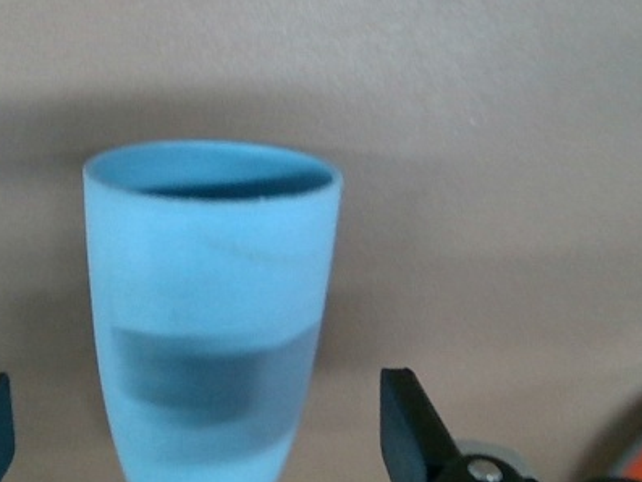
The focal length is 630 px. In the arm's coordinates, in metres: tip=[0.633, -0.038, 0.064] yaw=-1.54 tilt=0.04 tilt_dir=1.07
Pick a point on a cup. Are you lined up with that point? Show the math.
Cup: pixel (207, 321)
Where the gripper would land: (198, 373)
Gap right in the image ≈ 0.003 m
Gap up in the image ≈ 0.016 m
Image right, in the arm's axes = (cos(yaw), sin(yaw)) = (cos(-1.54), sin(-1.54)) = (0.031, -1.000)
Image up, in the arm's axes = (-sin(yaw), cos(yaw)) = (1.000, 0.031)
Move = gap right × image right + gap up × image up = 0.003 × (0.031, -1.000) + 0.016 × (1.000, 0.031) = (0.016, -0.003) m
New position = tip + move = (0.633, -0.038) + (0.016, -0.003) = (0.649, -0.041) m
Length of the move = √(0.016² + (-0.003)²) = 0.016 m
Lined up (within 0.02 m)? 0.016 < 0.02, so yes
